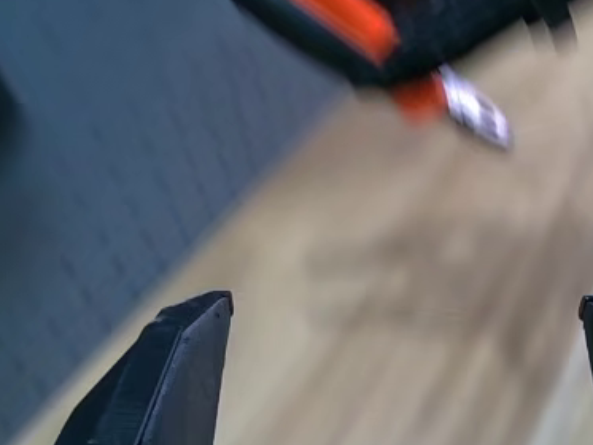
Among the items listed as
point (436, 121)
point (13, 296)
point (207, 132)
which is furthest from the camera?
point (436, 121)

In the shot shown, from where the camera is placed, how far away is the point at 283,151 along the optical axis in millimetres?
454

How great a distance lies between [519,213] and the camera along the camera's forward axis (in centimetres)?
40.4

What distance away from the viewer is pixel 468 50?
0.242 m

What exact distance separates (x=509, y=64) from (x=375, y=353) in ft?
1.036

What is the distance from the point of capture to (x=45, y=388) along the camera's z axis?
337mm

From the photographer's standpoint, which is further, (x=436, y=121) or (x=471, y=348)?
(x=436, y=121)

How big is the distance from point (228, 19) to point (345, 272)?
16.2 centimetres

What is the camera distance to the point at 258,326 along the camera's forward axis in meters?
0.370

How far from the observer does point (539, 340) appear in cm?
33.1

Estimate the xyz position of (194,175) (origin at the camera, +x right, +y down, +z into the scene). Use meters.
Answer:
(-0.060, -0.027, 0.387)

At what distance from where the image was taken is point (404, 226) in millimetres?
411

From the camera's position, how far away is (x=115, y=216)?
1.132 feet

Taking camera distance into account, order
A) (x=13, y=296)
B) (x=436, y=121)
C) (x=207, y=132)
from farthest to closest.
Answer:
1. (x=436, y=121)
2. (x=207, y=132)
3. (x=13, y=296)

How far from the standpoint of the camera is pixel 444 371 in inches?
12.89

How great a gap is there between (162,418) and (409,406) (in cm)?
25.0

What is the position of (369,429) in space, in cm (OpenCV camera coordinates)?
(3.7, 10.5, 31.0)

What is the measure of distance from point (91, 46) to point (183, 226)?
120 millimetres

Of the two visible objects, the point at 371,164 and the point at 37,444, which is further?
the point at 371,164

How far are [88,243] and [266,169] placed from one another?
0.147 m

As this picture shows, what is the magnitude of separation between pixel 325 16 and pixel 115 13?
0.110 meters

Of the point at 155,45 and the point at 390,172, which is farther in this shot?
the point at 390,172

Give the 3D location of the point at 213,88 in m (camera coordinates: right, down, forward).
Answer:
(-0.047, -0.077, 0.381)
